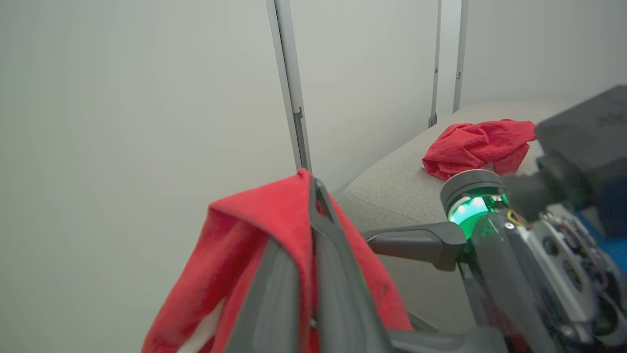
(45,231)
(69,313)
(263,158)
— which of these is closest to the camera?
(45,231)

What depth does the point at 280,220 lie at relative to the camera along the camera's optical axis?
0.074 meters

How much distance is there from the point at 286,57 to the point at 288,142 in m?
0.240

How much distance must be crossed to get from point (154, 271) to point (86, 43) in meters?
0.459

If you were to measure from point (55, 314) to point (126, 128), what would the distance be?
1.198ft

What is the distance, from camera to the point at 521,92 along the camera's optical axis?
3.625ft

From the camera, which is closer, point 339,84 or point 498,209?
point 498,209

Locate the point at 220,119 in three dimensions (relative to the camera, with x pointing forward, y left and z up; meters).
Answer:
(0.566, 0.216, 0.117)

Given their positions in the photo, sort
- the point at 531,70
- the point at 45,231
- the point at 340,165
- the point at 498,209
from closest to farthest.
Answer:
the point at 498,209
the point at 45,231
the point at 340,165
the point at 531,70

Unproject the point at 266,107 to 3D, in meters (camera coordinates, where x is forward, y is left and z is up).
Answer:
(0.650, 0.123, 0.168)

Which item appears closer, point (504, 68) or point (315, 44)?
point (315, 44)

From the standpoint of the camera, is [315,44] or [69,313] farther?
[315,44]

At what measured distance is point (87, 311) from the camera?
0.442m

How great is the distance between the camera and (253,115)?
2.060 feet

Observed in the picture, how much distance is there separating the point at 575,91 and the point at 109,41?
1571mm

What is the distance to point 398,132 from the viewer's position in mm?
1228

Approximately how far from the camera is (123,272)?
477 mm

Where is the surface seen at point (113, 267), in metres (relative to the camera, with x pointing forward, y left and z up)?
(0.463, 0.396, -0.198)

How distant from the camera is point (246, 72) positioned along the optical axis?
58.8 centimetres

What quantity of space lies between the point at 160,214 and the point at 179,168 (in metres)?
0.105

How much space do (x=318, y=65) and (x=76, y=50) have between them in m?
0.570

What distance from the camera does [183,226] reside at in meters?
0.551

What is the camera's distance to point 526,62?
3.440 feet
